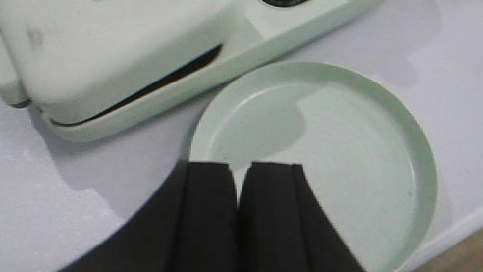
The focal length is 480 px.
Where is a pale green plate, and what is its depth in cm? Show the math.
Pixel: (318, 159)
Edges: (229, 85), (432, 219)
Apparent size = sqrt((432 - 229)^2 + (219 - 85)^2) = 243 px
Real size: about 18.1 cm
Distance = focal length * real size / apparent size = 480 * 18.1 / 243 = 35.8 cm
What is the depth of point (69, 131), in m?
0.341
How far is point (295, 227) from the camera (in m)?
0.089
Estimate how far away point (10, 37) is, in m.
0.335
